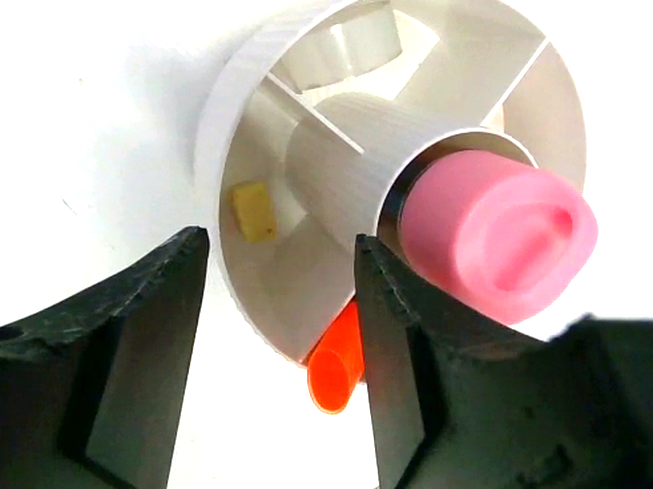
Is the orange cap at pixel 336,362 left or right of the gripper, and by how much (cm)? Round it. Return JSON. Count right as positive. {"right_cm": 2}
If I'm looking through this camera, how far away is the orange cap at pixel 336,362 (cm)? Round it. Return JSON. {"result_cm": 17}
